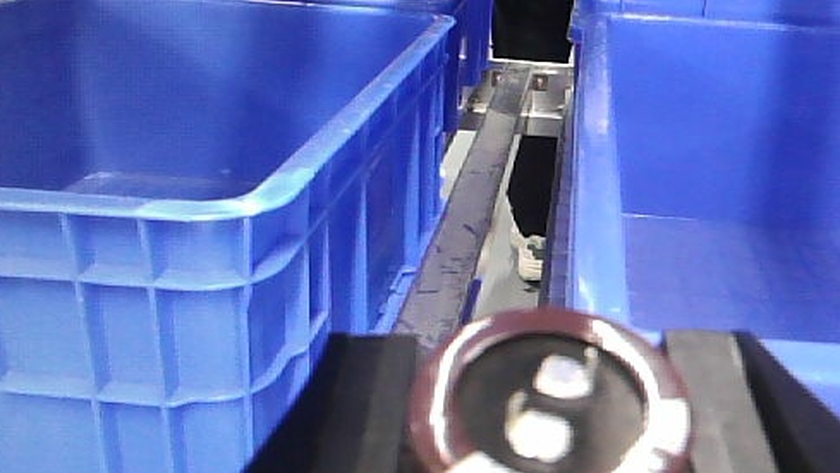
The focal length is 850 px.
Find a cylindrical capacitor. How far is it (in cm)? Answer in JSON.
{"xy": [550, 418], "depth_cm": 8.7}
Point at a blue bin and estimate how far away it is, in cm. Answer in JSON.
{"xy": [215, 165], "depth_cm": 68.7}
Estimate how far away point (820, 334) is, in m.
0.536
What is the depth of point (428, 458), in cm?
8.2
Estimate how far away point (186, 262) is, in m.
0.279
